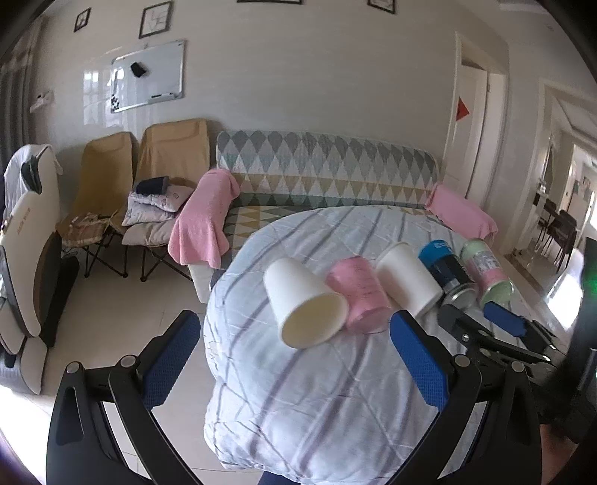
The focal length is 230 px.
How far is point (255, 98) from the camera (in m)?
1.185
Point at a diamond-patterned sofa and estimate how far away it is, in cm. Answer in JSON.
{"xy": [328, 168], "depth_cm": 131.0}
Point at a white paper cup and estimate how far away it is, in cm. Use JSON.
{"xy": [302, 302], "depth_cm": 18.9}
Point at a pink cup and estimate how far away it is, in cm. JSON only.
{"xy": [358, 295], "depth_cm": 22.1}
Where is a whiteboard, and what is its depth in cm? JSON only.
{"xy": [149, 75], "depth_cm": 94.8}
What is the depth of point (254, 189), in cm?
127.9
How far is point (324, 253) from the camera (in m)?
0.362
